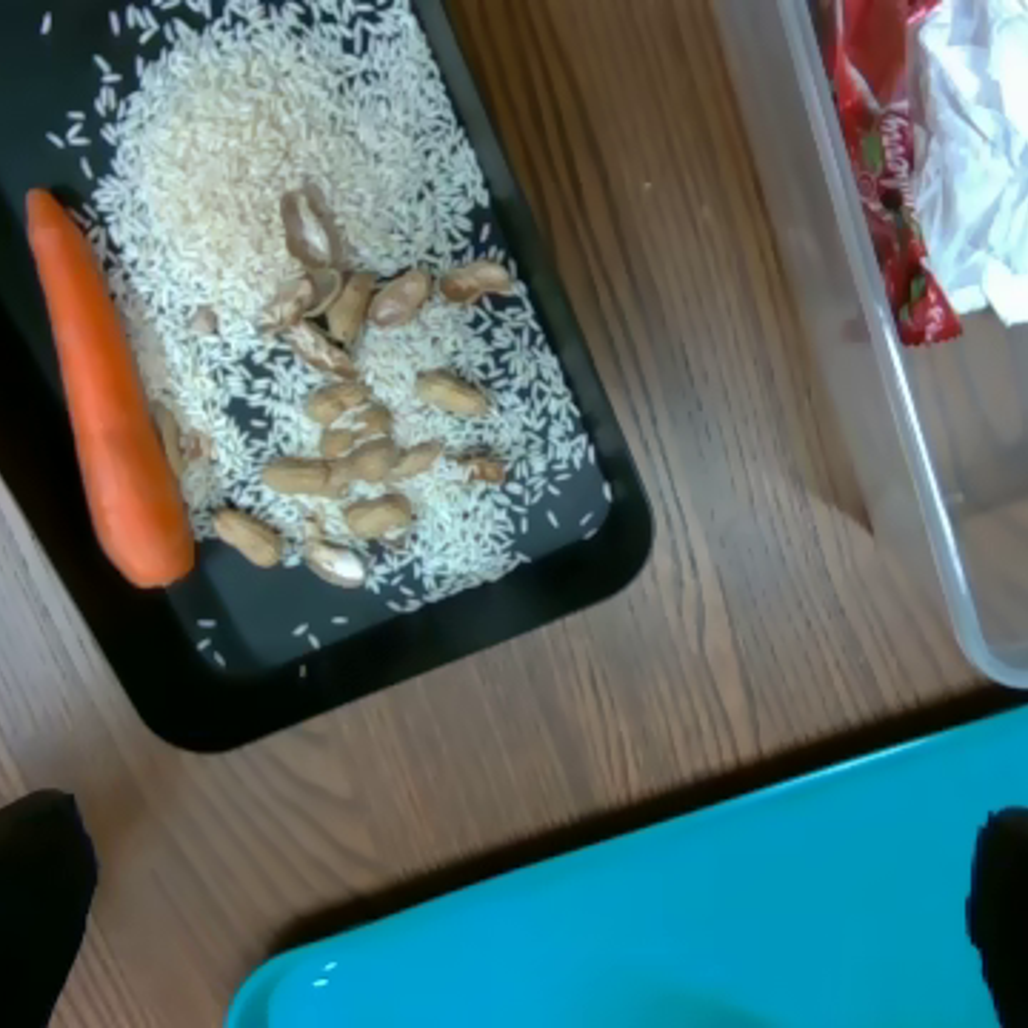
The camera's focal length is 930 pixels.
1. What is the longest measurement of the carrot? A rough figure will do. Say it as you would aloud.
One hundred thirty-four millimetres.
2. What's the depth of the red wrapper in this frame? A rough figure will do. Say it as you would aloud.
Two hundred seventy-one millimetres.
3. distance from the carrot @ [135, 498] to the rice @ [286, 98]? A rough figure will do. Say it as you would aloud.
One hundred thirty-nine millimetres.
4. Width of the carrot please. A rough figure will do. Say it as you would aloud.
Twenty-two millimetres.
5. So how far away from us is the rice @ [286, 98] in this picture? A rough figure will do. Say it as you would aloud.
Two hundred ninety-six millimetres.
